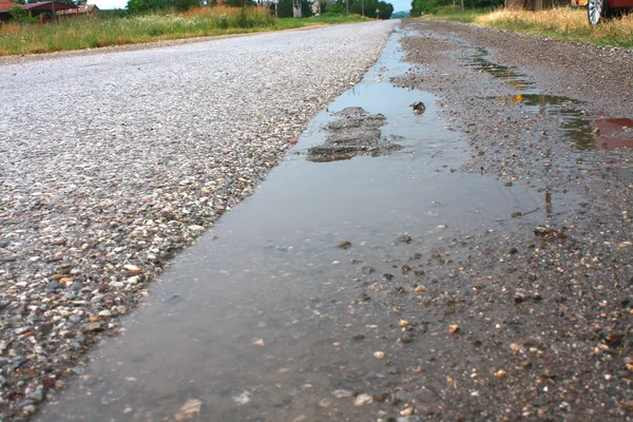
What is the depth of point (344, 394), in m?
1.829
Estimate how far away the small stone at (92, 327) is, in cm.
230.1
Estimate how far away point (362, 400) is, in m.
1.792
